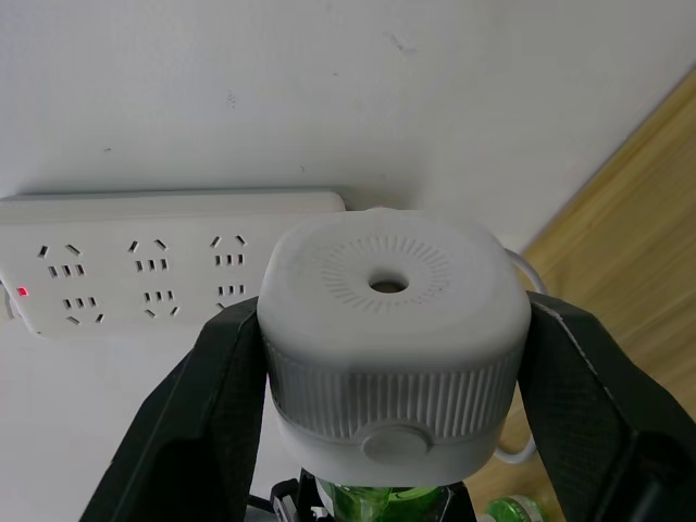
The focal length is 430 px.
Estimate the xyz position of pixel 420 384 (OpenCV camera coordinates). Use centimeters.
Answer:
(1.3, 2.2, 7.5)

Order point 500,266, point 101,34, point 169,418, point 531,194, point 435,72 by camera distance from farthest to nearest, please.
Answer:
point 531,194
point 435,72
point 101,34
point 500,266
point 169,418

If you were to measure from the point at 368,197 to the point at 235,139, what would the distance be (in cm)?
8.4

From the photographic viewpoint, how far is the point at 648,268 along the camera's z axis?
0.847 ft

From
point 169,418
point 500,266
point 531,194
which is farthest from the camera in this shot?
point 531,194

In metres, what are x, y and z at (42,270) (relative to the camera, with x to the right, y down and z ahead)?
(-0.150, 0.005, 0.206)

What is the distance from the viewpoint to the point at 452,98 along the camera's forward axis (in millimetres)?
219

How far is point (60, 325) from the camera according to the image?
0.227 meters

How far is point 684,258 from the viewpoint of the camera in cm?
24.0

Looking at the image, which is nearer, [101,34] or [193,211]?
[101,34]

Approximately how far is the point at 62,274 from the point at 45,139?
6.5 cm

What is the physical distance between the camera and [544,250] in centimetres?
33.1

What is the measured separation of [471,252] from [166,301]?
7.37 inches

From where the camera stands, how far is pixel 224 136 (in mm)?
207

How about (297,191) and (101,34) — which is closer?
(101,34)

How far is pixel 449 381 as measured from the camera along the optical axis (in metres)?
0.075

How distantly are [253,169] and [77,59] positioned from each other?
0.287 feet

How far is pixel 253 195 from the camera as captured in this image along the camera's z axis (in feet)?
0.721

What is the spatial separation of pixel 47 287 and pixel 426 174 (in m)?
0.214

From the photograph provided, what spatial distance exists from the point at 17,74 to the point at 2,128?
0.095ft

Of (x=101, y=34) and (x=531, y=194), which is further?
(x=531, y=194)

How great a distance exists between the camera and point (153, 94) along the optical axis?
184mm

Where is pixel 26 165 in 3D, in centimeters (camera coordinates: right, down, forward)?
(-15.0, -4.4, 19.6)
